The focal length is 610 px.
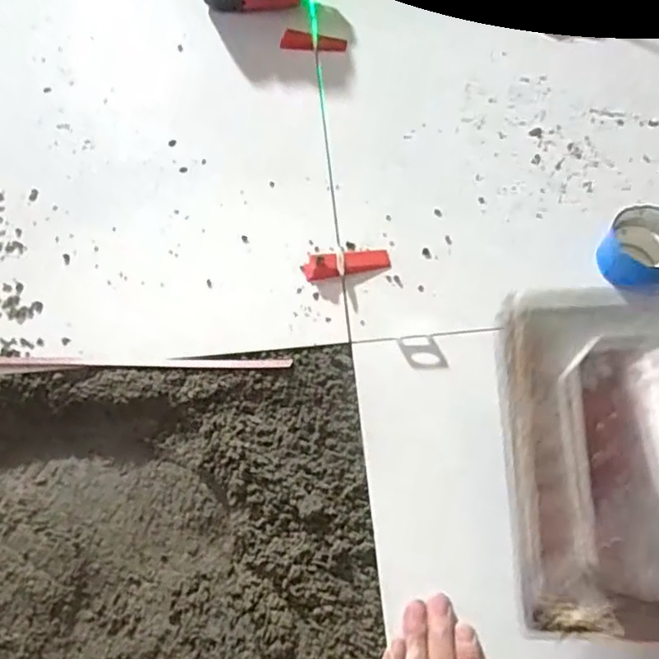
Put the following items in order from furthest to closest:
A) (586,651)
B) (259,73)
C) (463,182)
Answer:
1. (259,73)
2. (463,182)
3. (586,651)

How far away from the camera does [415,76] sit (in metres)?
0.761

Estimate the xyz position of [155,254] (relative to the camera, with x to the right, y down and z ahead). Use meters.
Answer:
(-0.182, -0.079, 0.644)

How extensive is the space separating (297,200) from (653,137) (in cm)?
41.0

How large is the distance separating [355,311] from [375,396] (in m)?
0.095

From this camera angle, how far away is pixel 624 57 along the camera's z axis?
30.25 inches

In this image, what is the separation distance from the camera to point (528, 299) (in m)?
0.415

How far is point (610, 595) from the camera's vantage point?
0.369 m

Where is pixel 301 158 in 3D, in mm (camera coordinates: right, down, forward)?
(-33, -196, 705)

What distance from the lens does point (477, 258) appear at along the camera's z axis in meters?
0.623

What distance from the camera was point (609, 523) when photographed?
0.378 metres

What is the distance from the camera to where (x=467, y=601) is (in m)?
0.472

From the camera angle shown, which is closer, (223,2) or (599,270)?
(599,270)

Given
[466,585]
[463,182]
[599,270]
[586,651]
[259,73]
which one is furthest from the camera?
[259,73]

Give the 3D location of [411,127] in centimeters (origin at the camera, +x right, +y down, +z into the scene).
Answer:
(9.5, -23.5, 71.8)

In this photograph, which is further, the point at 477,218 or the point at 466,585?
the point at 477,218

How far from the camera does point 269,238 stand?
2.134ft

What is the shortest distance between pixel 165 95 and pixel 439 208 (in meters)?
0.384

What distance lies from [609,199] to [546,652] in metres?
0.448

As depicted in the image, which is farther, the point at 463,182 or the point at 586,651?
the point at 463,182

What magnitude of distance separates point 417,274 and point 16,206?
450mm

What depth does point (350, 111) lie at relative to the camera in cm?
74.1

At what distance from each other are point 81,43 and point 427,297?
23.84 inches
